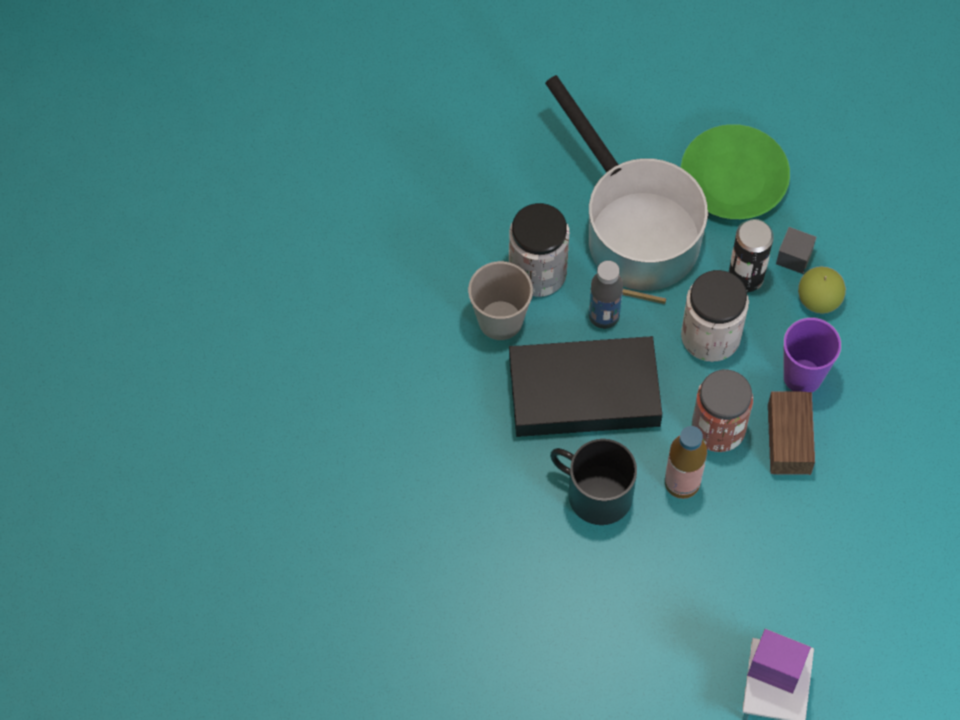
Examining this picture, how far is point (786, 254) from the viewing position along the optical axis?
3.191 meters

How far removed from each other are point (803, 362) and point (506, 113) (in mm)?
600

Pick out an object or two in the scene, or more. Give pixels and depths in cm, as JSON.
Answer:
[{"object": "block", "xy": [795, 250], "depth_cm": 319.0}, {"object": "jar", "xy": [714, 315], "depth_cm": 304.5}]

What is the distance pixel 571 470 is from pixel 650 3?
84.3 cm

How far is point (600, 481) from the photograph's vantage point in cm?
308.0

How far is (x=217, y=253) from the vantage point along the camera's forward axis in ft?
10.645

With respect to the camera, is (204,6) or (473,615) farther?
(204,6)

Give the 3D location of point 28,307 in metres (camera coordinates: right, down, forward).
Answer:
(-0.660, -0.077, 3.209)

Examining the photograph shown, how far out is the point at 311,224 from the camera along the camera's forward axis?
3.264m

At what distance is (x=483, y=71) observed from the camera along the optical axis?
3376 millimetres

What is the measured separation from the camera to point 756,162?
329.8 centimetres

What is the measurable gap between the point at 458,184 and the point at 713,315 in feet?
1.567

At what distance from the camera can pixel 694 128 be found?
332.9cm

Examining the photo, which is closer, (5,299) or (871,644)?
(871,644)

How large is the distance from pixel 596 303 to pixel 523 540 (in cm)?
35.6

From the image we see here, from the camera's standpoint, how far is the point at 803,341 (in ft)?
10.220

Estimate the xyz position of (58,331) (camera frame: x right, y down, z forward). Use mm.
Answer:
(-613, -41, 3192)
